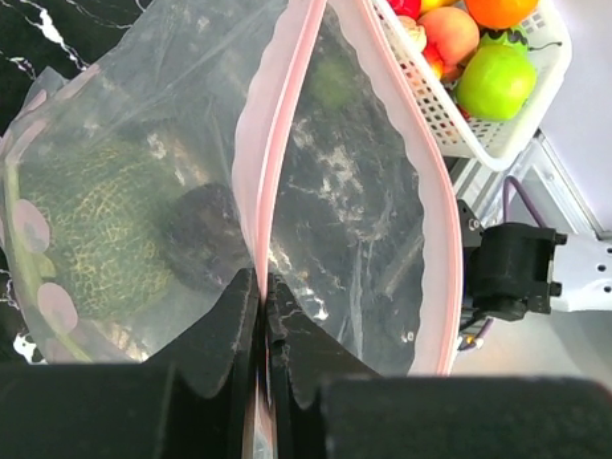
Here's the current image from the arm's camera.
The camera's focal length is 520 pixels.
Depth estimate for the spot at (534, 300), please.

18.7in

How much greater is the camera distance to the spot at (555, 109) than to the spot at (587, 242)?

10.4in

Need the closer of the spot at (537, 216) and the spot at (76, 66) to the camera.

the spot at (76, 66)

